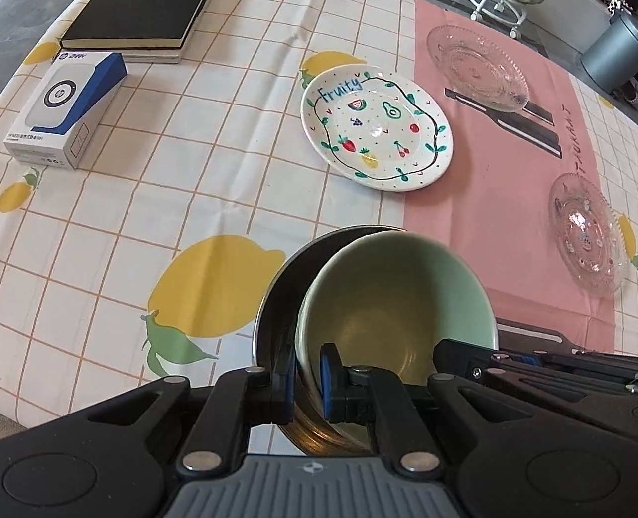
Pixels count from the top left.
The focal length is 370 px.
Operator: Is the surface at (628, 302) in front of the counter at (110, 230), as seen from the camera?
Robot: no
Operator: So how far away from us is the surface at (434, 277) in this picture? Reply in plain English.
Robot: Around 0.175 m.
Operator: From the camera's point of view, which is nearer: the surface at (422, 14) or the surface at (189, 169)? Reply in plain English.
Robot: Going with the surface at (189, 169).
Operator: How far into the scene is the surface at (31, 88), counting from the camera? Reply in plain English.
Robot: That's 0.264 m.
